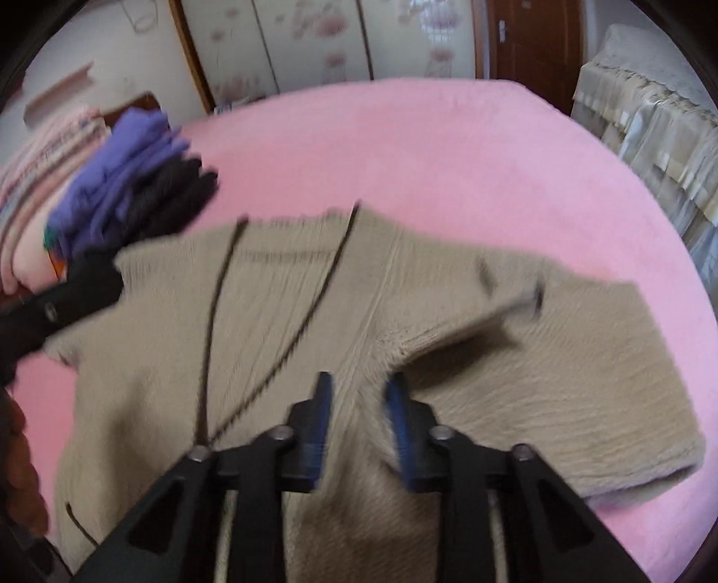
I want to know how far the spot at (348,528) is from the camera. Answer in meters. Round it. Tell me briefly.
Looking through the camera, the spot at (348,528) is about 0.12 meters away.
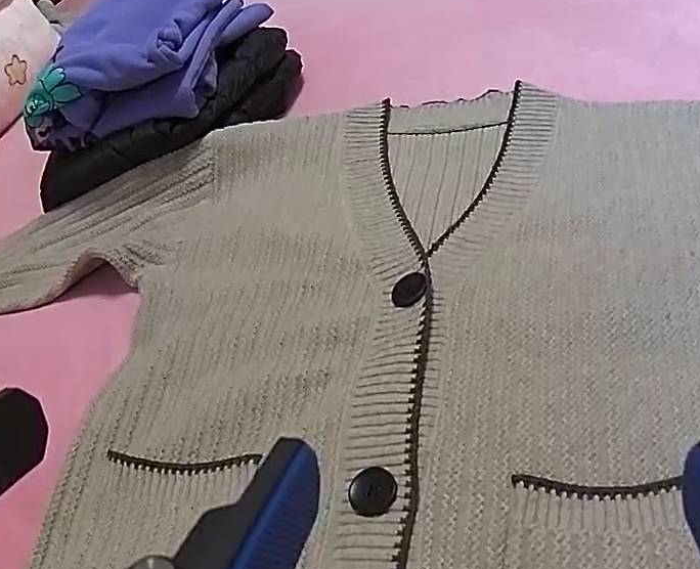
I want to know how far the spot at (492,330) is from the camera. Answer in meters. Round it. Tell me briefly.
Looking through the camera, the spot at (492,330) is about 0.42 meters away.
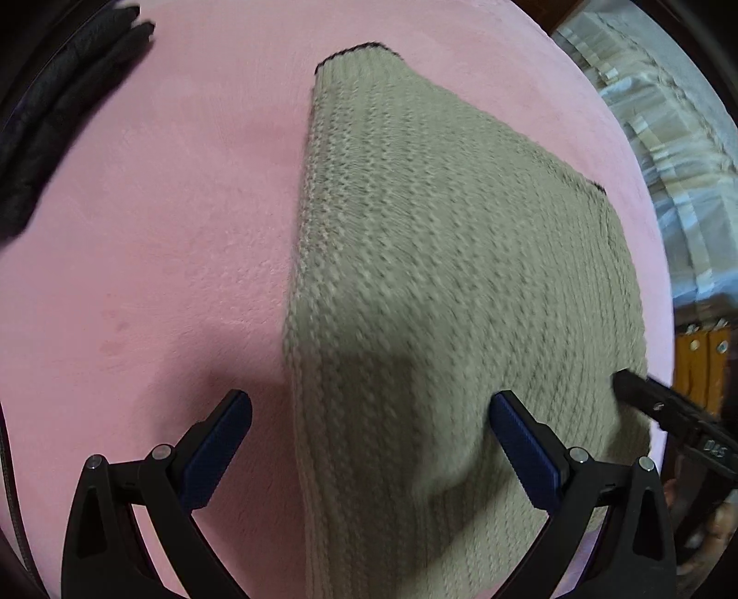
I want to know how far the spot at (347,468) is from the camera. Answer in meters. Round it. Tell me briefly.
Looking through the camera, the spot at (347,468) is about 0.10 meters away.
